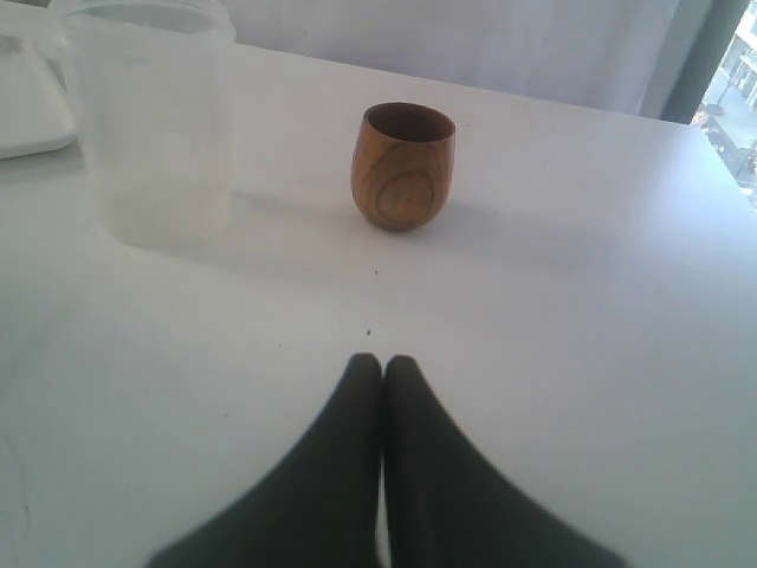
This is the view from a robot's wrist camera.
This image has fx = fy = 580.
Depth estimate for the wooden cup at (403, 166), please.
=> 38.8 centimetres
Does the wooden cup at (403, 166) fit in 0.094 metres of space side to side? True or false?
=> true
